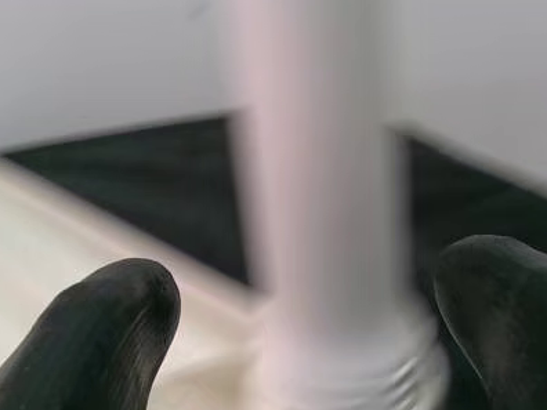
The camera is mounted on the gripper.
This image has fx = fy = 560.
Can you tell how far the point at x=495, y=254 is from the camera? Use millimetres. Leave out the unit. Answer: 88
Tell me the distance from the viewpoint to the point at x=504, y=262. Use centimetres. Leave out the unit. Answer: 8.4
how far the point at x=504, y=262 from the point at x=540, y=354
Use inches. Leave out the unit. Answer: 0.7
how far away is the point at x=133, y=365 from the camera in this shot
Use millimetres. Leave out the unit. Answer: 75
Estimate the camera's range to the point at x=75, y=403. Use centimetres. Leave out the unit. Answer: 5.9
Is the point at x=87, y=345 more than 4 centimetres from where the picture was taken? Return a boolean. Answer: True
